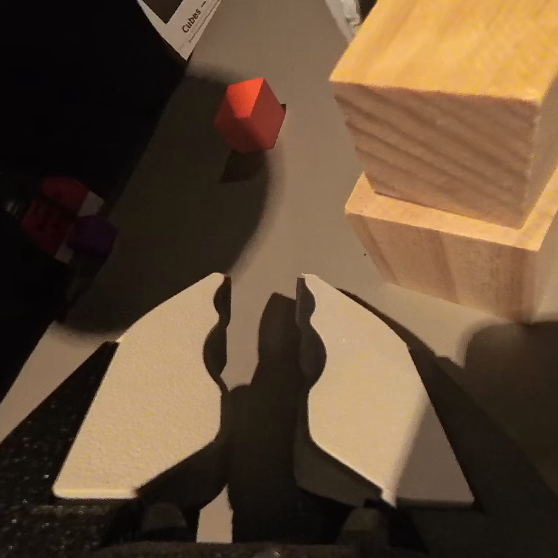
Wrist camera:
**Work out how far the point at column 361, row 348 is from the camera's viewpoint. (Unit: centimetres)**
Around 9.1 cm.

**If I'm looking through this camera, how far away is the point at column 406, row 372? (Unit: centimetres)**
It's about 8.5 cm away.

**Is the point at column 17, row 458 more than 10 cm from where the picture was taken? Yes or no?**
No

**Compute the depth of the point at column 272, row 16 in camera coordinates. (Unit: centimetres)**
Depth: 28.6 cm.

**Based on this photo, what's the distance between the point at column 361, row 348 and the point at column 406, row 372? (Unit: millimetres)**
Best guess: 11 mm.

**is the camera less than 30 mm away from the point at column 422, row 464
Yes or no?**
No

